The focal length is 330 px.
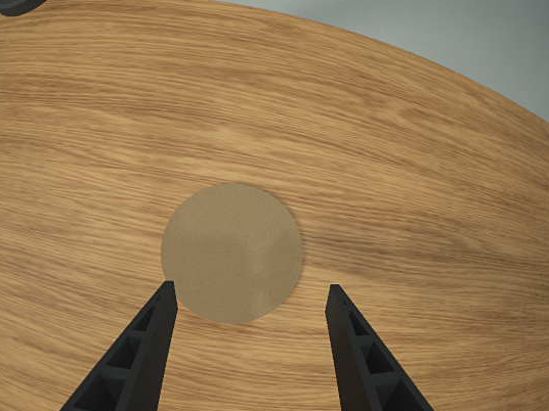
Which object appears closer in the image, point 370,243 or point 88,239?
point 88,239

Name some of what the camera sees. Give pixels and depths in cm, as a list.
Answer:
- coaster [231, 253]: 22.9 cm

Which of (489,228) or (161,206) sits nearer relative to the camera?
(161,206)

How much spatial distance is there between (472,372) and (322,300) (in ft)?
0.659

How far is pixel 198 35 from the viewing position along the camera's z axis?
230 mm

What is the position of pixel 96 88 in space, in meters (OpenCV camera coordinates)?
(-0.137, -0.092, 0.218)

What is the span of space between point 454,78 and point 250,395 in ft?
1.102

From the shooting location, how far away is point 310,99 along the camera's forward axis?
0.243 meters

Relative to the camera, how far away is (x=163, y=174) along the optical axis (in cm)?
22.6

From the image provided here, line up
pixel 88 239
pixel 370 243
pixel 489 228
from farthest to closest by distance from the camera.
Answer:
1. pixel 489 228
2. pixel 370 243
3. pixel 88 239

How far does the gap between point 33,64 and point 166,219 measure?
0.183m

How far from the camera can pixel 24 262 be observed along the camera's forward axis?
8.13 inches

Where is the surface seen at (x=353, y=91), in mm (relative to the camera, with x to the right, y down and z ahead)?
(64, -92, 248)

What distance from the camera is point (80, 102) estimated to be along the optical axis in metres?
0.215

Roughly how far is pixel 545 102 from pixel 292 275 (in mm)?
1671

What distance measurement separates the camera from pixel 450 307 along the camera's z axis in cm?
26.2

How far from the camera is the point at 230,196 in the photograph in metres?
0.229

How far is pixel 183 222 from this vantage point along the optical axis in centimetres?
22.4
